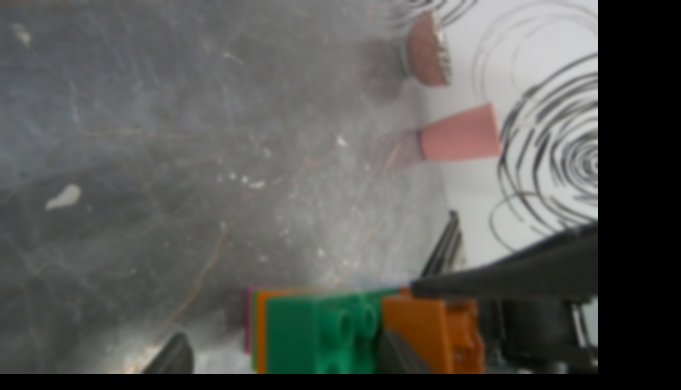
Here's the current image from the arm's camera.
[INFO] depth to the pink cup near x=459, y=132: 47 cm
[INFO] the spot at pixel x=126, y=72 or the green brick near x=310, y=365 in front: The green brick near x=310, y=365
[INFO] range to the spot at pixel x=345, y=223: 26 cm
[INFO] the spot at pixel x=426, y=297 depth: 10 cm
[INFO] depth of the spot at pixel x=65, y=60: 10 cm
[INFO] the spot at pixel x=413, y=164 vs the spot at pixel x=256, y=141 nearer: The spot at pixel x=256, y=141
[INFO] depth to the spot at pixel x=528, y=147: 58 cm
